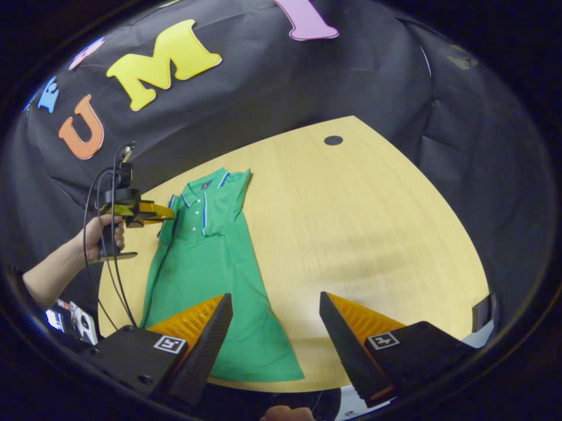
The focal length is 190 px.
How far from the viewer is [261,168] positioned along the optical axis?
0.49 meters

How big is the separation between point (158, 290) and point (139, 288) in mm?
97

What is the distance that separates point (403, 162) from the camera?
345 mm

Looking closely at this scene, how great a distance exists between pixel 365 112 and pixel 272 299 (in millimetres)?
673

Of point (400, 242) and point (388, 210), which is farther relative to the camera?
point (388, 210)

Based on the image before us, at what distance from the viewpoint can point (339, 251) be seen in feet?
0.92

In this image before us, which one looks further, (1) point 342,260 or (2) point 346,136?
(2) point 346,136

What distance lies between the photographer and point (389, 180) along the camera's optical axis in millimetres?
331

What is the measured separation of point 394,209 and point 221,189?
0.41 m

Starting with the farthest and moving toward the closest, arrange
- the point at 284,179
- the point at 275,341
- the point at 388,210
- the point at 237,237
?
the point at 284,179
the point at 237,237
the point at 388,210
the point at 275,341

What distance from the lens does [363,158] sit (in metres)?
0.39

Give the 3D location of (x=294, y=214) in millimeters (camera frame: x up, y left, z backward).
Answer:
(-8, -26, -356)

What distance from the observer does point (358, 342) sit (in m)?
0.07

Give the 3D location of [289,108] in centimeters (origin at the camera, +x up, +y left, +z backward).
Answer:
(36.4, -3.1, -51.0)

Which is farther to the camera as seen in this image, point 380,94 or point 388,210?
point 380,94

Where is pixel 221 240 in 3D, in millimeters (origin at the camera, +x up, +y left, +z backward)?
(-71, 123, -371)

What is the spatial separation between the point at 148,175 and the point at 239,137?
0.43 m

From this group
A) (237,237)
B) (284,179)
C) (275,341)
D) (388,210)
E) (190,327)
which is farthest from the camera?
(284,179)

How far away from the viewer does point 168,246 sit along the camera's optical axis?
1.341 feet

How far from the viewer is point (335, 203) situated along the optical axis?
341 millimetres

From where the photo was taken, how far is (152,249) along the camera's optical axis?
0.43m

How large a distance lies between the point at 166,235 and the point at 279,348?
0.39 metres

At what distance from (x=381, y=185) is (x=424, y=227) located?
0.419ft
